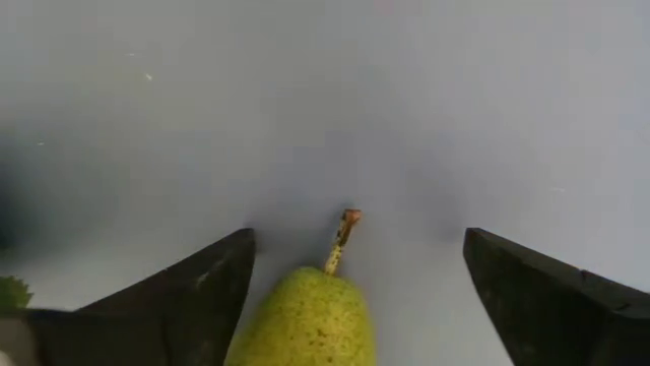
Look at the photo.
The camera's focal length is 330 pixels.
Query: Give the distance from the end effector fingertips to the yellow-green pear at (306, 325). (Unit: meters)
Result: 0.031
